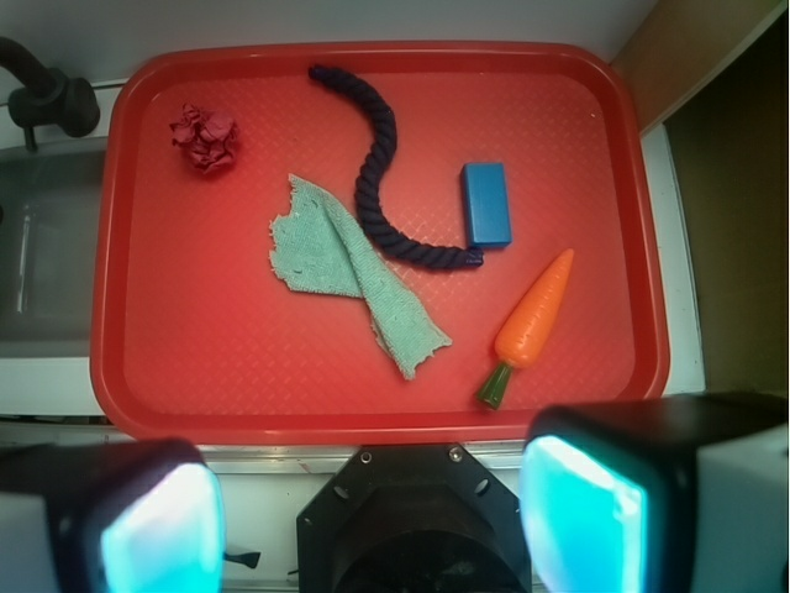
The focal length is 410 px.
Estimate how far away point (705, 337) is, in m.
0.313
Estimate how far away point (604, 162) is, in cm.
32.6
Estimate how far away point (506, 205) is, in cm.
30.9
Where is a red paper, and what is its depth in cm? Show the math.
Position in the image: (206, 135)
Endpoints: (173, 133), (235, 148)
Size in the image = √((235 - 173)² + (148 - 133)²) = 64 px
Actual size ≈ 4.7 cm
Distance from the camera = focal length × actual size / size in the image = 410 × 4.7 / 64 = 30.1 cm
